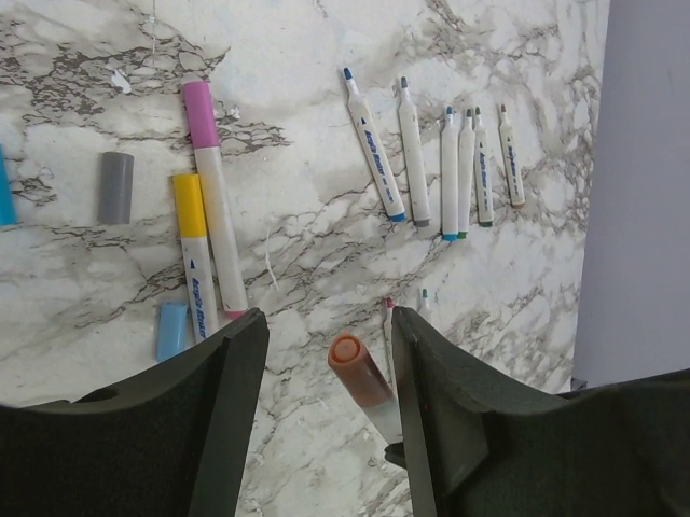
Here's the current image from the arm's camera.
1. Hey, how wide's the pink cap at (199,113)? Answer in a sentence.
The span of the pink cap at (199,113) from edge to edge is 1.3 cm.
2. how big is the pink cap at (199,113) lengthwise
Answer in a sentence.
Taking its longest dimension, the pink cap at (199,113) measures about 3.1 cm.
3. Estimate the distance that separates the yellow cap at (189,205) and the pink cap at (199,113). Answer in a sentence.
Going straight from the yellow cap at (189,205) to the pink cap at (199,113) covers 4.4 cm.
